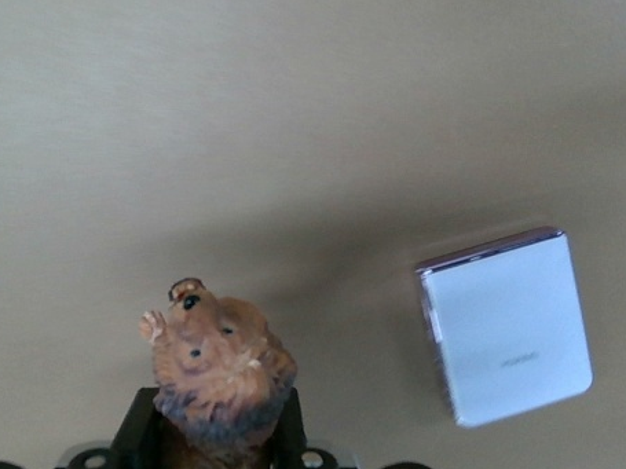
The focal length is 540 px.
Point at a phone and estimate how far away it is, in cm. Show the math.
Pixel: (500, 300)
Edge pixels: (486, 244), (533, 409)
Span in pixels = sqrt((533 - 486)^2 + (409 - 244)^2) = 172 px
True span: about 8.9 cm
Distance = focal length * true span / span in pixels = 540 * 8.9 / 172 = 27.9 cm
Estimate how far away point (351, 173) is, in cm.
26.3
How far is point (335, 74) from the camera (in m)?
0.256
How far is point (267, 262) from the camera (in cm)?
26.8
